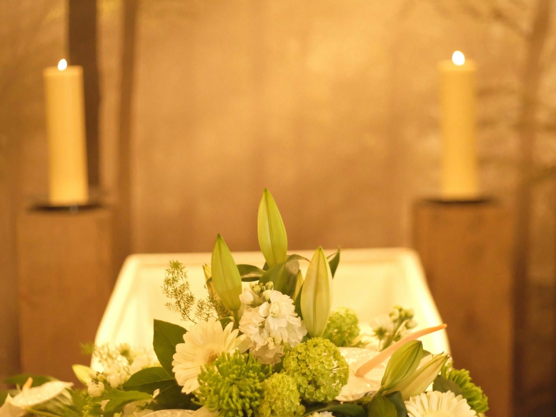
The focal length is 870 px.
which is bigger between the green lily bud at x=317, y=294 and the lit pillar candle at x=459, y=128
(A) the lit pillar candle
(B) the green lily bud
(A) the lit pillar candle
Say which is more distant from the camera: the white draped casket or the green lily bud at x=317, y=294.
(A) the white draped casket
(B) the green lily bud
(A) the white draped casket
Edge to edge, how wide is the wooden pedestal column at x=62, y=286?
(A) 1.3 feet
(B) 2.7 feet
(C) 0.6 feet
(C) 0.6 feet
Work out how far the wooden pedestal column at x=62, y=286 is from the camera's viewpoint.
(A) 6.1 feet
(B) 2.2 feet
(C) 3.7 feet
(A) 6.1 feet
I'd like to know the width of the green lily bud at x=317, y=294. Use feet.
0.1 feet.
